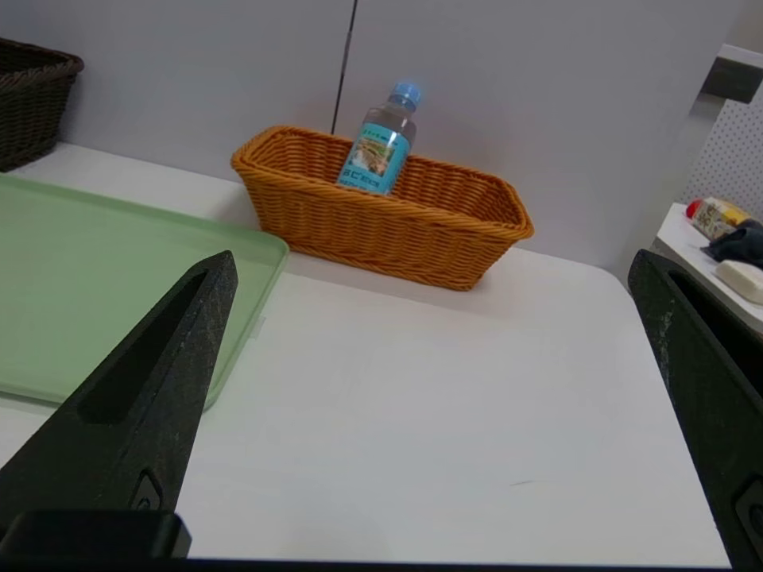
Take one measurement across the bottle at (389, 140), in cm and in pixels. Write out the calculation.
Physical span ~ 5.6 cm
Edge pixels: (362, 127), (409, 149)
Span in pixels = sqrt((409 - 362)**2 + (149 - 127)**2) = 52 px
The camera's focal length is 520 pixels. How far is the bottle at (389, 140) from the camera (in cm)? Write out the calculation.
Distance from the camera = focal length * physical span / span in pixels = 520 * 5.6 / 52 = 56.0 cm
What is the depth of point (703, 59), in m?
0.571
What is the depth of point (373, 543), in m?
0.261
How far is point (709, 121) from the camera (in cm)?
60.8
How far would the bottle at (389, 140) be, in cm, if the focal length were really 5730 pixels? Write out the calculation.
Distance from the camera = focal length * physical span / span in pixels = 5730 * 5.6 / 52 = 617.1 cm
